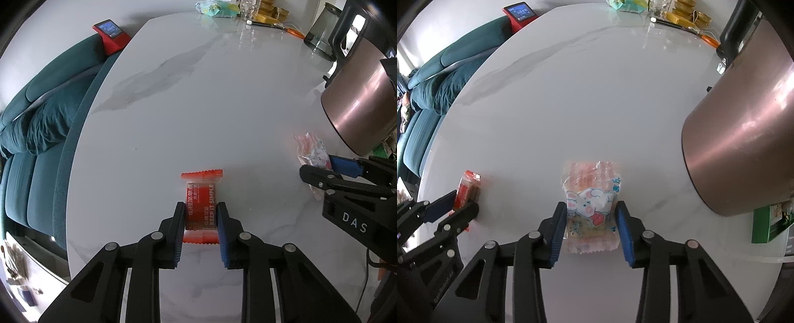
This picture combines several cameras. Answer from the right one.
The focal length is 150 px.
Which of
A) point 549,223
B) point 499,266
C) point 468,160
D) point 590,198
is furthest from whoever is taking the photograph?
point 468,160

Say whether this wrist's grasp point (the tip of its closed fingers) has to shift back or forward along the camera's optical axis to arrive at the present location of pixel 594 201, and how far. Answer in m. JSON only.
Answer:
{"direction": "back", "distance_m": 0.022}

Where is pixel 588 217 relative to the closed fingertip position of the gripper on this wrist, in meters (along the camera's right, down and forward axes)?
(-0.003, 0.001, -0.022)

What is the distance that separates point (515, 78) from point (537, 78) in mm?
43

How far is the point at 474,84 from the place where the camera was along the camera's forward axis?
0.187m

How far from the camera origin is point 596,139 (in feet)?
0.476

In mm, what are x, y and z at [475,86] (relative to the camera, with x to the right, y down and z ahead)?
(-202, -139, 184)

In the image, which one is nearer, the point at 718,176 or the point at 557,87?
the point at 718,176

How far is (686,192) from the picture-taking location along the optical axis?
12.8 centimetres

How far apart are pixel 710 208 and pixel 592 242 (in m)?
0.127

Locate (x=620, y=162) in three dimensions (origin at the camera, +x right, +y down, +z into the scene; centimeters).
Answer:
(2.6, -0.3, 13.8)

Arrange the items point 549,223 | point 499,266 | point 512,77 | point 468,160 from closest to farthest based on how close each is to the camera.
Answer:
point 499,266
point 549,223
point 468,160
point 512,77

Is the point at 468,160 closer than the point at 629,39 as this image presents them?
Yes

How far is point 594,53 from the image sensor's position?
19.5cm

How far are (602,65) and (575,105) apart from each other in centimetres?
8.8

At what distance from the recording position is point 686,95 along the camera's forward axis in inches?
6.68

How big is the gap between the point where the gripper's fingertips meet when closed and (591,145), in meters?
0.058

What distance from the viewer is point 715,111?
86 millimetres

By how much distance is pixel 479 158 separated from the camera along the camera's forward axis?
0.140m

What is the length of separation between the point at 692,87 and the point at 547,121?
8.60 inches

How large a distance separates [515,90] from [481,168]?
0.112 meters

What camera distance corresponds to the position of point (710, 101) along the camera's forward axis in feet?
0.305

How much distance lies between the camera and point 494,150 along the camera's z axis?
14.3cm

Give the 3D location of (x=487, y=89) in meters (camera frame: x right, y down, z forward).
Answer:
(-0.165, -0.121, 0.178)

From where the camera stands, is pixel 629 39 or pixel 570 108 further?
pixel 629 39

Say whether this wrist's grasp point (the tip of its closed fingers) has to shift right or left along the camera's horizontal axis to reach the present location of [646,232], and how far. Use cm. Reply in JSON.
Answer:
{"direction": "right", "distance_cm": 3.0}
